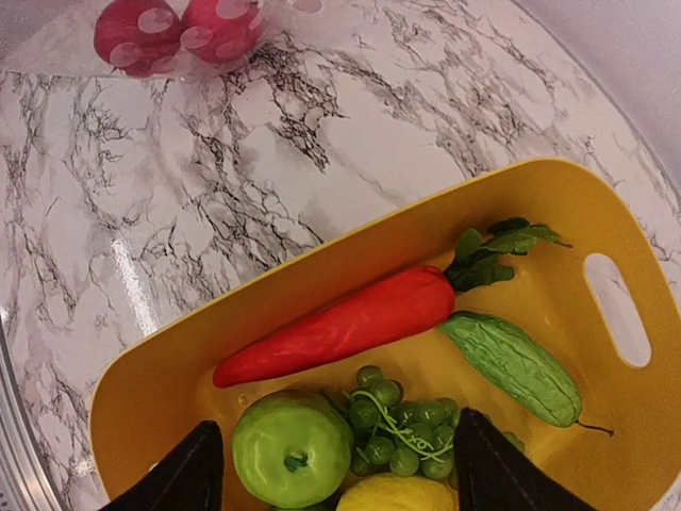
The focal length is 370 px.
Would the NumPy slice img[:, img.shape[1] // 2:] include the green bumpy vegetable located at (497, 348)?
A) yes
B) no
A
If the photo is flipped horizontally, on which side of the green bumpy vegetable located at (497, 348) would the yellow-green fruit located at (384, 492) appear: left or right?
A) right
B) left
A
